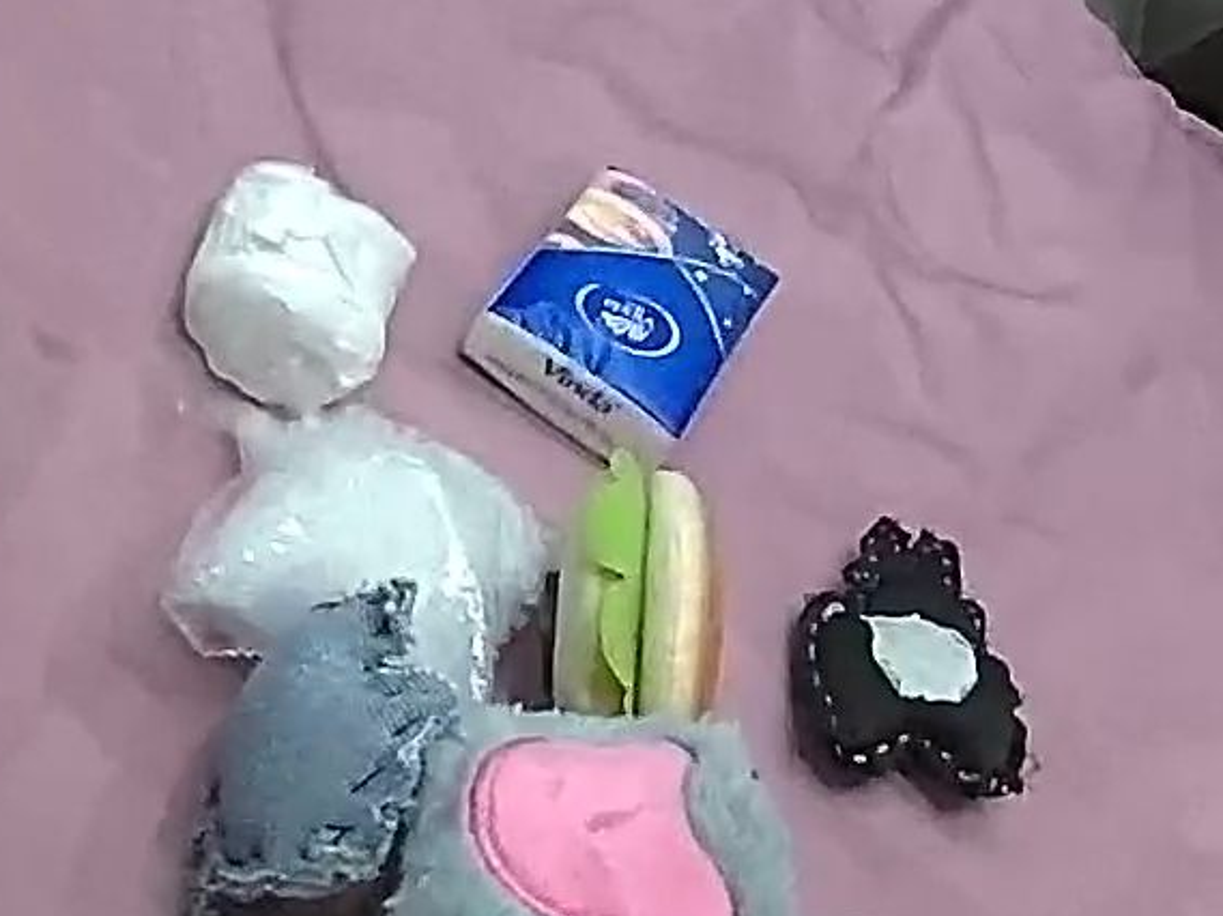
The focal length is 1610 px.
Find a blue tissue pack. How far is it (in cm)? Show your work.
Location: (611, 332)
Endpoints: (531, 252), (714, 384)
Size in the image = √((714 − 531)² + (384 − 252)²) = 226 px
Actual size ≈ 5.1 cm
Distance = focal length × actual size / size in the image = 1610 × 5.1 / 226 = 36.3 cm
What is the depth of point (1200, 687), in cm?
39.0
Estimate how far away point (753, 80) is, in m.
0.441
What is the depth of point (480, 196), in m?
0.373
